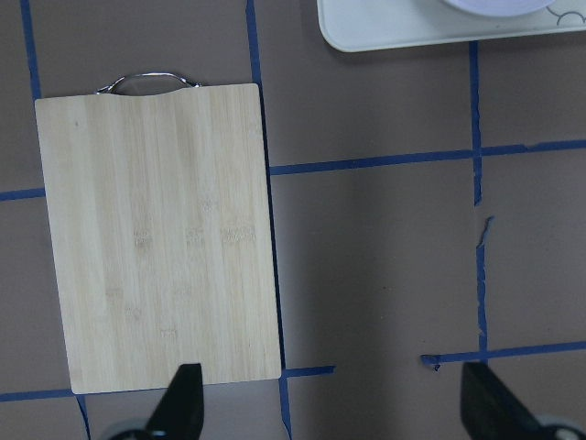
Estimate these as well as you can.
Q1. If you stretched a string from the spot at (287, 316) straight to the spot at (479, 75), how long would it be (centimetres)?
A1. The spot at (287, 316) and the spot at (479, 75) are 34.5 centimetres apart.

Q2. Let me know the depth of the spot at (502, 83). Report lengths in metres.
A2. Along the camera's viewing axis, the spot at (502, 83) is 0.470 metres out.

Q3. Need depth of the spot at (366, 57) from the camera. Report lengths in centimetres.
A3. The spot at (366, 57) is at a depth of 46.5 centimetres.

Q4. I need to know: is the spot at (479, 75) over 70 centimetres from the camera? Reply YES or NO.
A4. NO.

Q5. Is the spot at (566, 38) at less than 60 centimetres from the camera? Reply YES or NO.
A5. YES.

